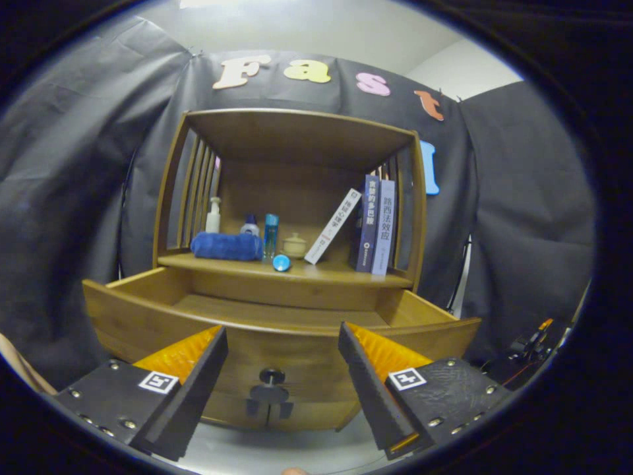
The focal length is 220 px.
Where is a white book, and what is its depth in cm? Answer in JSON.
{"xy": [387, 183], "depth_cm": 44.4}
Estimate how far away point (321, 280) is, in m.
0.38
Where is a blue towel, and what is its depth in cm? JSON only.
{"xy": [214, 246], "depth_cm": 46.2}
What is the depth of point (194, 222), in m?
0.57
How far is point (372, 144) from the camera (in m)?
0.47
